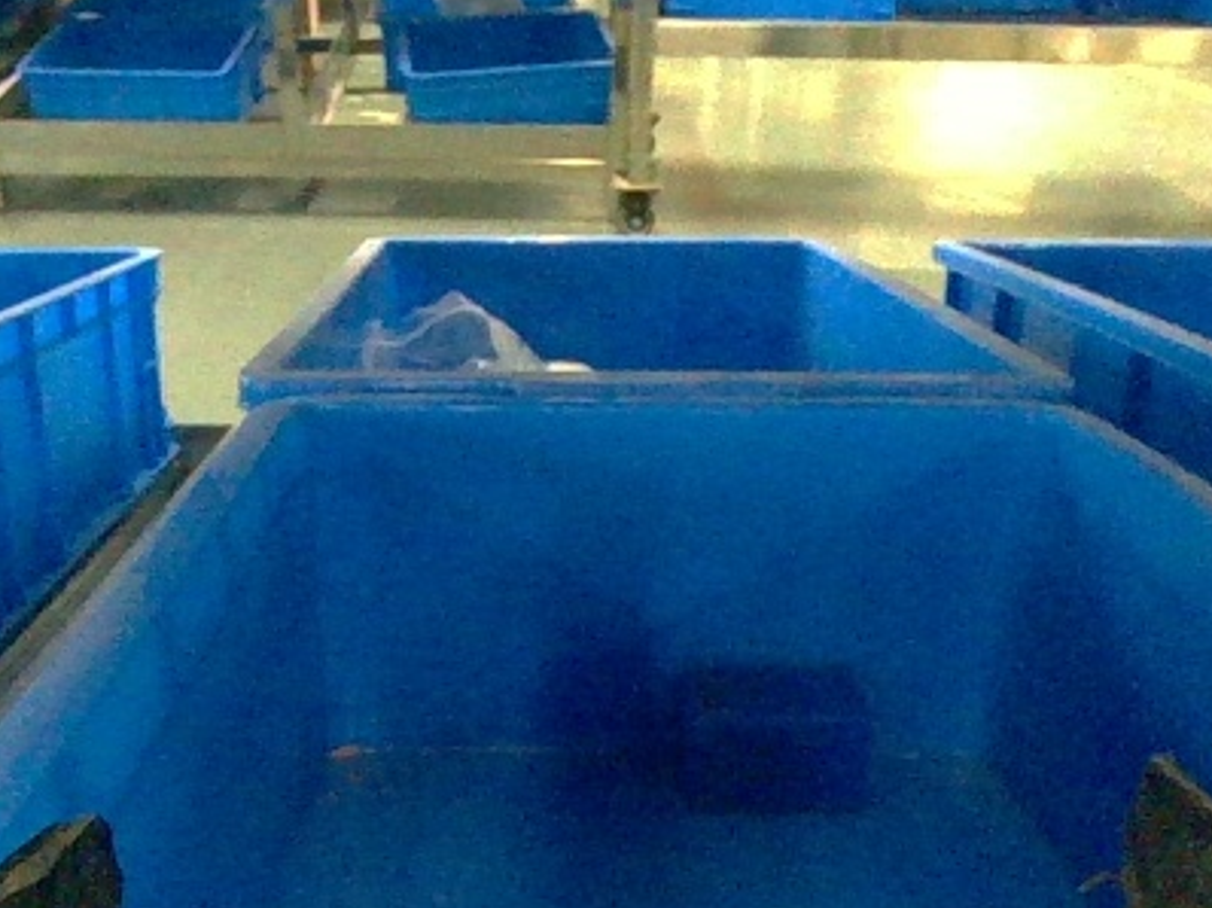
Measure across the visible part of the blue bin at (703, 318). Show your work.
Real size: about 34.3 cm
Edge pixels: (293, 323), (957, 315)
Size in pixels = sqrt((957 - 293)^2 + (323 - 315)^2) = 664 px
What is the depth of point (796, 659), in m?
0.514
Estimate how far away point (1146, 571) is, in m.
0.398
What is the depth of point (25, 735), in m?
0.238
